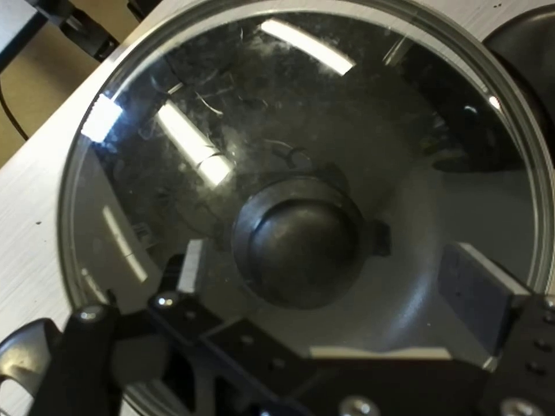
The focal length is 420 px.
Input: Checking: how far is the surface at (244, 386) from my camera right now?
Output: It's 84 mm away.
Input: Along the viewing direction, how far away is the surface at (5, 374)?
Output: Approximately 218 mm.
Input: Let me know the depth of the surface at (305, 400).
Output: I'd estimate 75 mm.
Input: How much farther than the surface at (505, 136) is the surface at (21, 32) from the camera?
Output: The gap is 78 mm.
Input: Would you say the surface at (448, 394) sits under 40 mm away from the camera? Write 1 for yes and 0 for no.
Output: 0
Input: distance from camera to the surface at (92, 318)?
Output: 102 mm.
Input: How far apart are the surface at (92, 318) and the surface at (505, 136) in real space, point to point?
Output: Around 192 mm, point to point.
